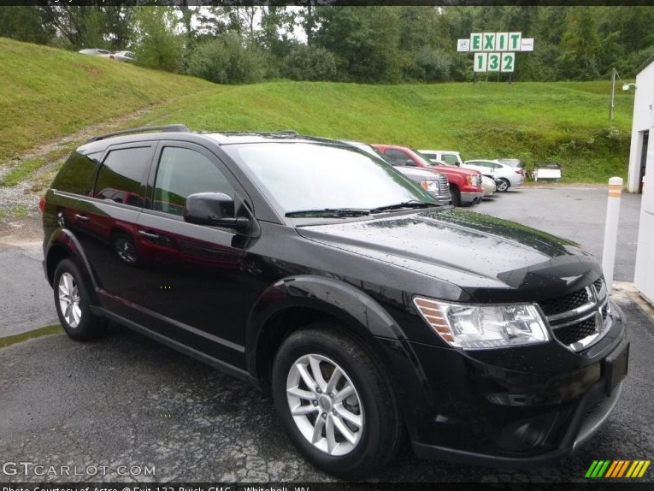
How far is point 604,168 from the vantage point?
32112 mm

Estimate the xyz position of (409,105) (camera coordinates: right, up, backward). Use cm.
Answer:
(671, 1142, -4256)

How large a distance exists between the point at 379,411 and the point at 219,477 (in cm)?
95

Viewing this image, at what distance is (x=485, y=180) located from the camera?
705 inches

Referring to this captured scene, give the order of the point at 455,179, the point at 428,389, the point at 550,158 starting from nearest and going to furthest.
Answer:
the point at 428,389
the point at 455,179
the point at 550,158

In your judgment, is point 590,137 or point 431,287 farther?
point 590,137

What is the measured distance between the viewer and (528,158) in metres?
32.6

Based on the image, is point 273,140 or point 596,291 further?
point 273,140

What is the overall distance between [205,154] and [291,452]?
1.88 m

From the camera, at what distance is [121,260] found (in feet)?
12.6

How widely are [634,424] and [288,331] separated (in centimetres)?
215

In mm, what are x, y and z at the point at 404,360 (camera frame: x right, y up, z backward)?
(336, -497, -2253)

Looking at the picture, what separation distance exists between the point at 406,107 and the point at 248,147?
4029 centimetres

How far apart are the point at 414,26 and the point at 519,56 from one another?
1434cm

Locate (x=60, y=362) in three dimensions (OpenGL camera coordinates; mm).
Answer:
(-2096, -917, -4124)

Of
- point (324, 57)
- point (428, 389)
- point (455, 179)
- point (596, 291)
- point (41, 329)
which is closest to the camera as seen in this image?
point (428, 389)

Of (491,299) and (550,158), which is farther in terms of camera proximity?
(550,158)

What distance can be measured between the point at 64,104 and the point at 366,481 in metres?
21.1

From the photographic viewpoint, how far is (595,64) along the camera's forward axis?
64503 mm

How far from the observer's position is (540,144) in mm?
33885

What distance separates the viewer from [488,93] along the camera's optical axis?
157 feet

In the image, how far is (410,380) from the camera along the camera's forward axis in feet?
7.38

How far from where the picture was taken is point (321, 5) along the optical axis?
2123 inches
